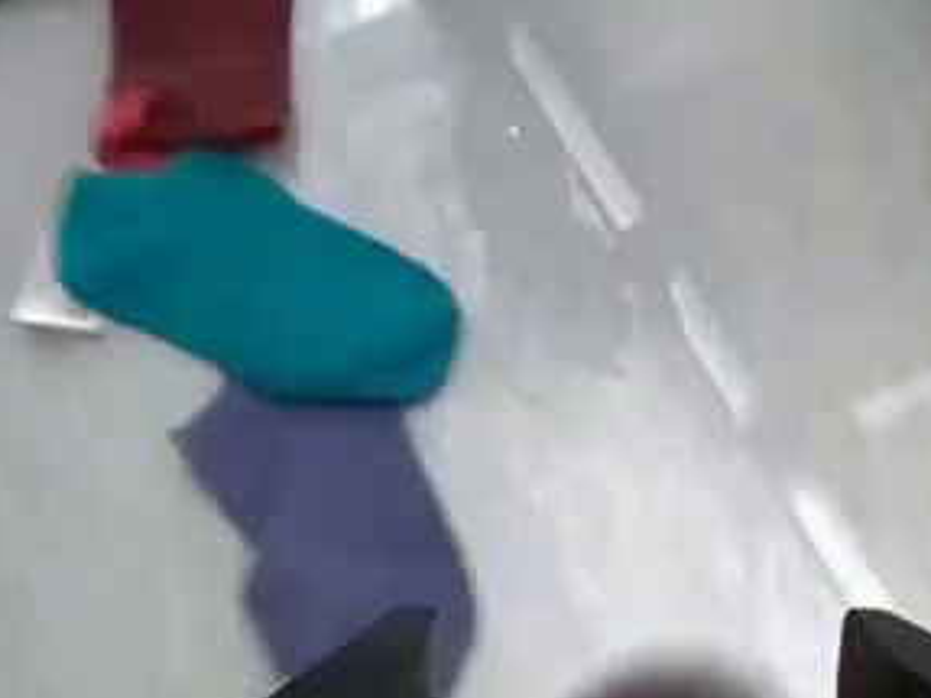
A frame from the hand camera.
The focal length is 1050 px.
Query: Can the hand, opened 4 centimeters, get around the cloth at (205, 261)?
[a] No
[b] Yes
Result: a
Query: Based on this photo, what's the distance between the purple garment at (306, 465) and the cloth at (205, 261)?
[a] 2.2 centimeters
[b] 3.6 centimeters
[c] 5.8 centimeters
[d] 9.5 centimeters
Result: d
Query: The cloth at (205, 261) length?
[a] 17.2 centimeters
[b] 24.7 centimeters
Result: a
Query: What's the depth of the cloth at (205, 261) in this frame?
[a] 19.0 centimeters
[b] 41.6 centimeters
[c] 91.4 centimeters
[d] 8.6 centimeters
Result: b
